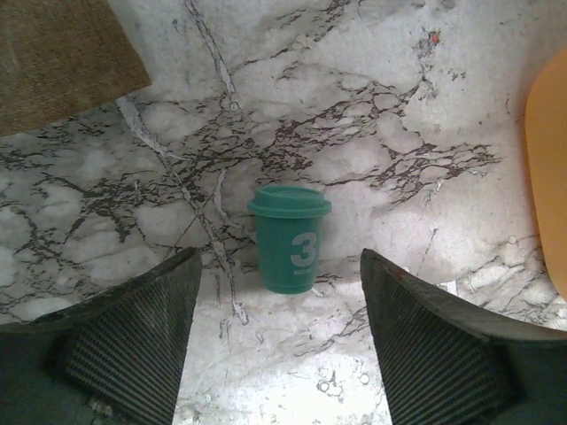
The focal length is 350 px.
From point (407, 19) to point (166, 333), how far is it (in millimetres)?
179

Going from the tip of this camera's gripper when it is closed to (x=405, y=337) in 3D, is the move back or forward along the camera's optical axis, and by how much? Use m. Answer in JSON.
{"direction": "back", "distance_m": 0.057}

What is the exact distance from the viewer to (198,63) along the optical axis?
16.6 centimetres

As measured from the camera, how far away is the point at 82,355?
2.56 inches

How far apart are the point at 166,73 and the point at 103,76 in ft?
0.102

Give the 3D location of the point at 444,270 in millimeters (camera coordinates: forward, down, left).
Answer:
(176, 29, -82)

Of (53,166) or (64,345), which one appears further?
(53,166)

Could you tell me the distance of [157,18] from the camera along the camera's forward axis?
0.538 ft

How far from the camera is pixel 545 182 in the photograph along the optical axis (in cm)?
16.0

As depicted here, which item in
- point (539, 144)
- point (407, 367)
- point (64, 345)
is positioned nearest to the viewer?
point (64, 345)

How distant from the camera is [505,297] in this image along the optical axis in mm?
178

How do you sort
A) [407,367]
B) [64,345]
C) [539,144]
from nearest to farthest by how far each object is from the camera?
1. [64,345]
2. [407,367]
3. [539,144]

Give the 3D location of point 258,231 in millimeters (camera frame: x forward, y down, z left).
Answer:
(148, 8, 11)

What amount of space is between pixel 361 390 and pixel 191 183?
0.133 m

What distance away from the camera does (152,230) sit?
0.543 ft

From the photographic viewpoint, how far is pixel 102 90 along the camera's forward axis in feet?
0.469

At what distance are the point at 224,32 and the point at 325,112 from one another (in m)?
0.062

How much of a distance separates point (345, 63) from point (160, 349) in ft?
0.489

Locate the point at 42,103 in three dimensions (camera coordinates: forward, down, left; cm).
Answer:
(13.5, -4.4, 9.5)

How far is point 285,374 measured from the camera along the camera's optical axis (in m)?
0.171

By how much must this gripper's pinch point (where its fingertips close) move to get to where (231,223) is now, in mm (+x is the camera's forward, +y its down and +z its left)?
(18, -13, 19)

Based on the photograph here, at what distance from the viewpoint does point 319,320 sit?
0.172 m

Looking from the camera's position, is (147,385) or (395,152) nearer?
(147,385)

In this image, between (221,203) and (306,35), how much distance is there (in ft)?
0.301

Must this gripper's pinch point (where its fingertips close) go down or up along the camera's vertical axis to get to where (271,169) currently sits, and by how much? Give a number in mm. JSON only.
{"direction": "up", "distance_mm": 39}

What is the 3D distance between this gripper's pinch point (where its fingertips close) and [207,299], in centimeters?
4.2

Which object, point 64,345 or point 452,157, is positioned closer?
point 64,345
